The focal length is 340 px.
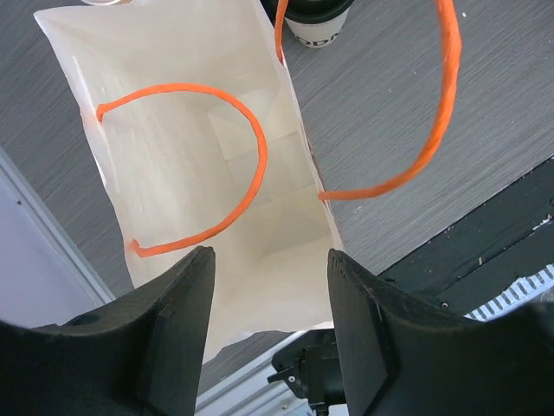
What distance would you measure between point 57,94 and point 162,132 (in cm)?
31.3

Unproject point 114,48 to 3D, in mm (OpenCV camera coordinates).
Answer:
(-107, -105, 221)

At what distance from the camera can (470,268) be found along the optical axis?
41.3 centimetres

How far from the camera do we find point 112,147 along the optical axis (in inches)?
7.75

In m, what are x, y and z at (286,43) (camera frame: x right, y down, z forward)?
(0.010, -0.205, 0.418)

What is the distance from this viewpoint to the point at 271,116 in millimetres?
428

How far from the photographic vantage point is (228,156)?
0.443 metres

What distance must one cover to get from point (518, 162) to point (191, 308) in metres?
0.432

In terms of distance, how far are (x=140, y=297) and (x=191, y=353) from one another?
0.098 feet

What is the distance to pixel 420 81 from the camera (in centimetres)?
40.0

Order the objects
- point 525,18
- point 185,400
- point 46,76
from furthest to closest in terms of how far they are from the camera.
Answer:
point 46,76 > point 525,18 > point 185,400

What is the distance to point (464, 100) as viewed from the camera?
39.5 cm

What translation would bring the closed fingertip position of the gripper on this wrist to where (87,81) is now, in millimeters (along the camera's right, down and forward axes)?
(-104, -91, 41)

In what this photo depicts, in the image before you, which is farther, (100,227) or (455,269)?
(100,227)

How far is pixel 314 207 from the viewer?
43.3 centimetres

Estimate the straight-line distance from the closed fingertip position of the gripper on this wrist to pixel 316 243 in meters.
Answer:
0.289

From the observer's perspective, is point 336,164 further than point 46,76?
No

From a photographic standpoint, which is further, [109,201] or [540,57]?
[109,201]

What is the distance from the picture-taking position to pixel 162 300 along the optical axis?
8.6 centimetres

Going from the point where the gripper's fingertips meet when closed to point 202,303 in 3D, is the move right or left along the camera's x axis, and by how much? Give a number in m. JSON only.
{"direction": "left", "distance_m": 0.024}

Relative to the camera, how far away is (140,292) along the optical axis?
0.092 metres

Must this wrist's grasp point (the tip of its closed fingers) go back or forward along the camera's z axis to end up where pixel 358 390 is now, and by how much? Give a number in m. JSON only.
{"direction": "back", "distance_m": 0.054}

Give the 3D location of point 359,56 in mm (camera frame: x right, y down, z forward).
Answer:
(99, -184, 407)

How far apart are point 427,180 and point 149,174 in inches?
12.77

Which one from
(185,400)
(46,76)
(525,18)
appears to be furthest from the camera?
(46,76)

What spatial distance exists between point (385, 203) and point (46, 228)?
20.07 inches

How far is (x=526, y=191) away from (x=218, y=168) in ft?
1.186
